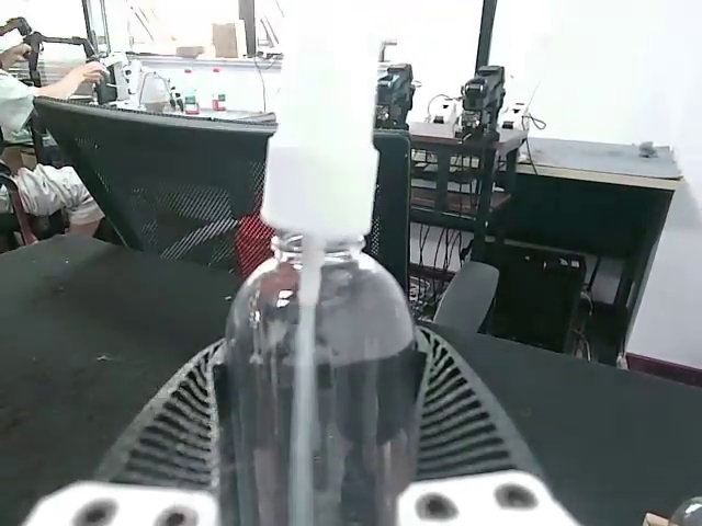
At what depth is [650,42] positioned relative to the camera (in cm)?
163.1

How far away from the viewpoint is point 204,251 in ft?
2.272

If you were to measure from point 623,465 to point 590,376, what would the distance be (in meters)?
0.097

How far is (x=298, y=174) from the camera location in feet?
0.325

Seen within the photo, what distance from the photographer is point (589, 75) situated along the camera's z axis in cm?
175.1

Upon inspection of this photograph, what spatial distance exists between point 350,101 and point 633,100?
195.7 cm

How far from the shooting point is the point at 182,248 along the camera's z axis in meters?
0.701

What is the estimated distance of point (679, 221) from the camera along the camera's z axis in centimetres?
169.7

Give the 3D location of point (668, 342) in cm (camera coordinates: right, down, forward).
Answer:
(118.6, 31.2, 182.8)

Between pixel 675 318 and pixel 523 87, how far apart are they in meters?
1.001

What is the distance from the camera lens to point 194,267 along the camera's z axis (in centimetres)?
61.4

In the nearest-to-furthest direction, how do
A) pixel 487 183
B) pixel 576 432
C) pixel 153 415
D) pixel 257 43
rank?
pixel 153 415, pixel 576 432, pixel 487 183, pixel 257 43

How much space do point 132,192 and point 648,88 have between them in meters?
1.713

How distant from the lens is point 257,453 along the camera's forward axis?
0.110m

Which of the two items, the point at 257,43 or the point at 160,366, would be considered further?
the point at 257,43

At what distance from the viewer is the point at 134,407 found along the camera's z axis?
38.6 centimetres

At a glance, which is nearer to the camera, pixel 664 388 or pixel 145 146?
pixel 664 388

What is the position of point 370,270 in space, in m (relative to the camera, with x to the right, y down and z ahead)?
(0.006, 0.003, 0.110)

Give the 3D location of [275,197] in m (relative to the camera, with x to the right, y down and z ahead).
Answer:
(-0.014, -0.012, 0.101)

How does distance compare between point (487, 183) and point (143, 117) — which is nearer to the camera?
point (143, 117)

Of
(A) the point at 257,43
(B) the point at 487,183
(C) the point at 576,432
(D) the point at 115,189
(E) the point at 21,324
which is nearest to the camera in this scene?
(C) the point at 576,432

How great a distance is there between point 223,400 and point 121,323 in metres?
0.437
